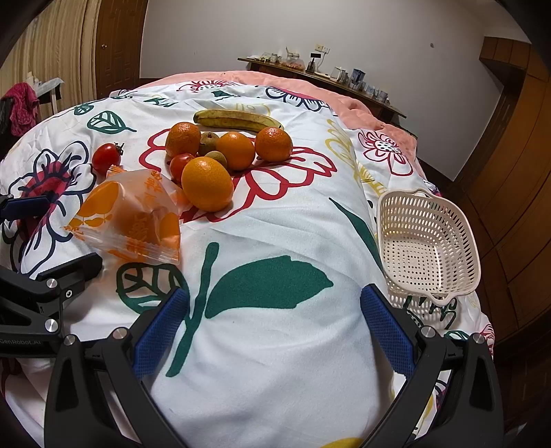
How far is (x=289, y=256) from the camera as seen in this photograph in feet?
0.37

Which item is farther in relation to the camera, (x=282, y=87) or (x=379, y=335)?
(x=282, y=87)

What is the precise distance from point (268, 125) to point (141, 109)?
0.18m

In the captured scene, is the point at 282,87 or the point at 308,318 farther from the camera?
the point at 282,87

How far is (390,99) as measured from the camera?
2068 millimetres

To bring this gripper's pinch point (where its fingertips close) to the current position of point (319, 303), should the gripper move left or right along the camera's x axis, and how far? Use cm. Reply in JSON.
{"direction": "right", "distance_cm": 2.0}

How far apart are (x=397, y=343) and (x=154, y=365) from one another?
0.318 feet

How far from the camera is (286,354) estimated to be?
0.242 feet

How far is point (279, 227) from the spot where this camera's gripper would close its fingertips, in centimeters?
3.6

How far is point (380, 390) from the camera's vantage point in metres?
0.07

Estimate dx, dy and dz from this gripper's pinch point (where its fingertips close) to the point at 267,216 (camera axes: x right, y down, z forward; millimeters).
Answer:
(-5, -43, 10)

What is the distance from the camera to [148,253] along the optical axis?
9.8 cm

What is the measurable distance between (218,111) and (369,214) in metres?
0.22

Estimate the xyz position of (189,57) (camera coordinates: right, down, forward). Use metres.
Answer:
(-1.284, -2.570, 2.246)

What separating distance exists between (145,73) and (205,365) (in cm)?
429.8

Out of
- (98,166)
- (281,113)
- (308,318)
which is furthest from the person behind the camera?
(281,113)

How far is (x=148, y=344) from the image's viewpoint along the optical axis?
0.203 ft

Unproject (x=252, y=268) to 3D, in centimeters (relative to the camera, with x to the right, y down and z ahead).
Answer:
(-1.1, 2.1, 10.7)

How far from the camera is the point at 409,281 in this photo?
0.839ft

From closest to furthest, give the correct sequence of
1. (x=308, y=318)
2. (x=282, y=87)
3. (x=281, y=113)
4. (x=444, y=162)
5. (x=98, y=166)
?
(x=308, y=318)
(x=98, y=166)
(x=281, y=113)
(x=282, y=87)
(x=444, y=162)

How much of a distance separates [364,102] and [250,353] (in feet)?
8.28

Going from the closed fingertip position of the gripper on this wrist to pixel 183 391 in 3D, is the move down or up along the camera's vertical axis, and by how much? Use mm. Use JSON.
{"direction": "down", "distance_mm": 27}

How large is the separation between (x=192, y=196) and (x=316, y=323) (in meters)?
0.12

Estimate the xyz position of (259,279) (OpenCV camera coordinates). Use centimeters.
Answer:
(-0.7, 2.6, 10.2)

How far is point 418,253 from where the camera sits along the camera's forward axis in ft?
0.93

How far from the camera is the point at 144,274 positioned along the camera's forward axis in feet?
0.36

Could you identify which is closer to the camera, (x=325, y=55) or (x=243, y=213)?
(x=243, y=213)
